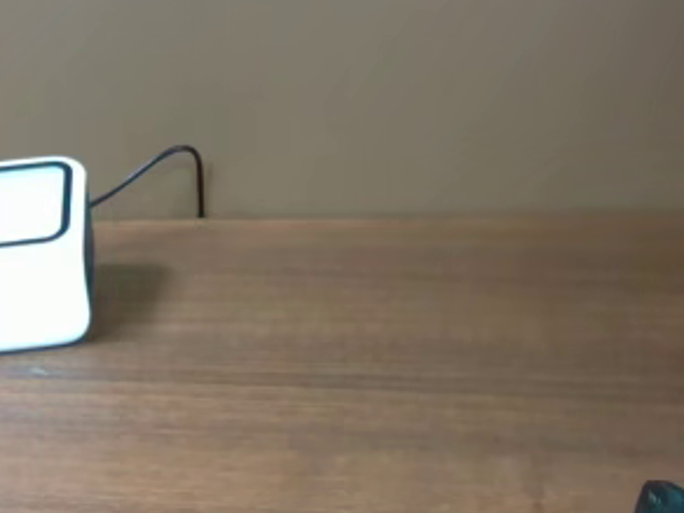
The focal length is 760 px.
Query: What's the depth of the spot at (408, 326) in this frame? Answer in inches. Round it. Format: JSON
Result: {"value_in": 19}
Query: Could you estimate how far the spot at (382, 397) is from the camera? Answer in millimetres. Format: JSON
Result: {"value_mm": 419}
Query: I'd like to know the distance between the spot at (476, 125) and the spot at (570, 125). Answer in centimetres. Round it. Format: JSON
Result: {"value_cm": 7}
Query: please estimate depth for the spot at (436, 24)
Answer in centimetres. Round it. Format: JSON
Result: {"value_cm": 56}
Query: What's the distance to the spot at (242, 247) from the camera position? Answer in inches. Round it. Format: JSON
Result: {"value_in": 23}
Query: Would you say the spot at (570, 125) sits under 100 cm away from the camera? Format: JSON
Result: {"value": true}
